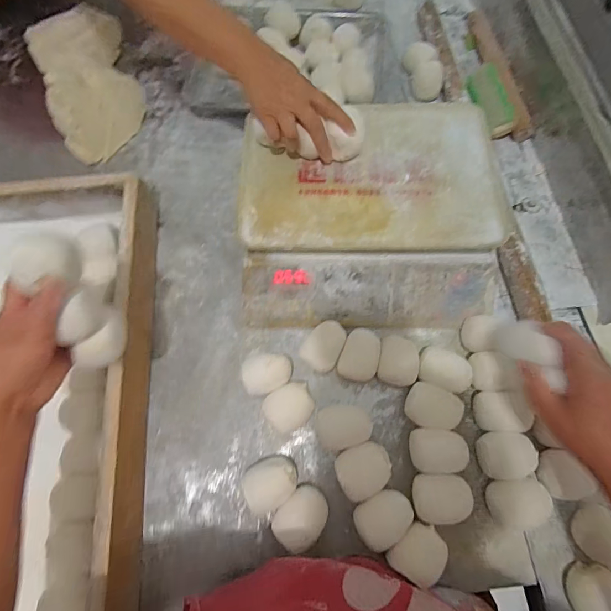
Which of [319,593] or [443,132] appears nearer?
[319,593]

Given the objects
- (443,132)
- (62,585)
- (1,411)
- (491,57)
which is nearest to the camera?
(1,411)

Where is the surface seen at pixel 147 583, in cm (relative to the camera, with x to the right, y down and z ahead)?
(-17.9, 31.5, 42.2)

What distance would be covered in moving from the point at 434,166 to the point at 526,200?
0.634 ft

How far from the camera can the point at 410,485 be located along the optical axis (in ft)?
1.457

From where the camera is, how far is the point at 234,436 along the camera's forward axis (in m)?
0.473

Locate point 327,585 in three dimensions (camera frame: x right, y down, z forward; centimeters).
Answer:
(1.8, 23.5, 31.2)

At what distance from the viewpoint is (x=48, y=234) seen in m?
0.313

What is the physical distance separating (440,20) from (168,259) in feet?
2.300

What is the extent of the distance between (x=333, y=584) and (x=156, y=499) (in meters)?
0.246

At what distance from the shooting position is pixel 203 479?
0.459 metres

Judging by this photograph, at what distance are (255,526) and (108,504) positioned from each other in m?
0.164

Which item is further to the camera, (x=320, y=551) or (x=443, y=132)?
(x=443, y=132)

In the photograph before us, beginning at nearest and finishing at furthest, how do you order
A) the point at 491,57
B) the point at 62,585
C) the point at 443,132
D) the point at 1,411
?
the point at 1,411 < the point at 62,585 < the point at 443,132 < the point at 491,57

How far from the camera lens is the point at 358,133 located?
0.478 metres

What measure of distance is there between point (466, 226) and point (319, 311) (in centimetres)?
21.3

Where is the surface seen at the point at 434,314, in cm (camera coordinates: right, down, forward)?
(17.4, 1.3, 50.1)

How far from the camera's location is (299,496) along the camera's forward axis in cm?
41.6

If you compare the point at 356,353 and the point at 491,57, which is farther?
the point at 491,57

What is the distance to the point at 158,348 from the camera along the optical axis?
0.516 meters

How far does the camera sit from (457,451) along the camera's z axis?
0.439 meters

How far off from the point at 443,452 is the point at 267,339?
0.262m

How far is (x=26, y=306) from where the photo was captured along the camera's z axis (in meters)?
0.312
